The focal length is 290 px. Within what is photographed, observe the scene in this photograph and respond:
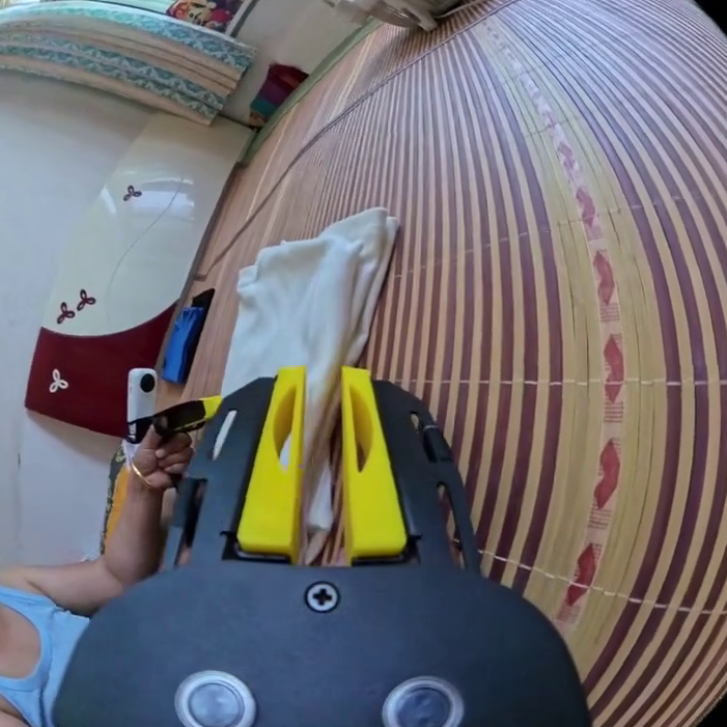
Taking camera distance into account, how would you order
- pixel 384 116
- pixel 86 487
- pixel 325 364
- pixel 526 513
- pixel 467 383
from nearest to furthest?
pixel 526 513 < pixel 467 383 < pixel 325 364 < pixel 384 116 < pixel 86 487

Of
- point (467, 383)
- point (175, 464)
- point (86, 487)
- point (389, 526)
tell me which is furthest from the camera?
point (86, 487)

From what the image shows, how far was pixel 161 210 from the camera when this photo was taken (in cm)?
103.4

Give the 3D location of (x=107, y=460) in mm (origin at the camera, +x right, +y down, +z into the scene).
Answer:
(-1091, 420, 886)

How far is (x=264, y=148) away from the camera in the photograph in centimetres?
98.8

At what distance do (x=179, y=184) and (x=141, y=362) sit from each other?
2.953ft

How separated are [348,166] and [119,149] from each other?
159.6cm

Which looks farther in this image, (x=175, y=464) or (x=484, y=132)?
(x=175, y=464)

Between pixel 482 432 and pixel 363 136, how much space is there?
374 millimetres

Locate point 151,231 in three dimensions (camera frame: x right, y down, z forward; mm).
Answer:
(-932, -615, 1008)

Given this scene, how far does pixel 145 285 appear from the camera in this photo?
98.9 cm

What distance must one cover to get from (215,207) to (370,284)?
1405mm

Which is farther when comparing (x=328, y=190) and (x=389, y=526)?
(x=328, y=190)

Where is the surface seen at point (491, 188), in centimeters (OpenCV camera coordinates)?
(8.2, -10.7, 15.5)

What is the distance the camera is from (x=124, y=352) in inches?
36.43

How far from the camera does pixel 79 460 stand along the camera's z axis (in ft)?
2.66

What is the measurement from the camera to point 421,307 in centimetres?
18.1

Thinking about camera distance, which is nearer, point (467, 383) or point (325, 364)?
point (467, 383)

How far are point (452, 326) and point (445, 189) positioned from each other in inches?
4.18

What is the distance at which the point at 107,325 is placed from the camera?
2.906 feet

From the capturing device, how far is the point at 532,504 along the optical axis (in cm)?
10.2

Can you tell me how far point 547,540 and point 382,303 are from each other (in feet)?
0.57

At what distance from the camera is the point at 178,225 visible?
3.550 ft
